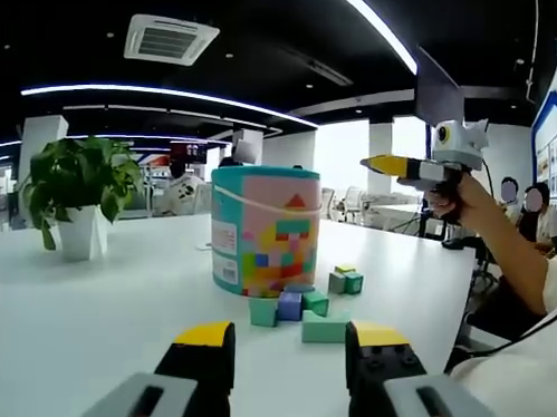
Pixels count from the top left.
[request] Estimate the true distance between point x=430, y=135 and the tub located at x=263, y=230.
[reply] 1163 mm
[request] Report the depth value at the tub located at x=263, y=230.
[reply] 341 mm
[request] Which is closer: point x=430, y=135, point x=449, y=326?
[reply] Point x=449, y=326
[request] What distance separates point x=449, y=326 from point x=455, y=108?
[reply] 1281 mm
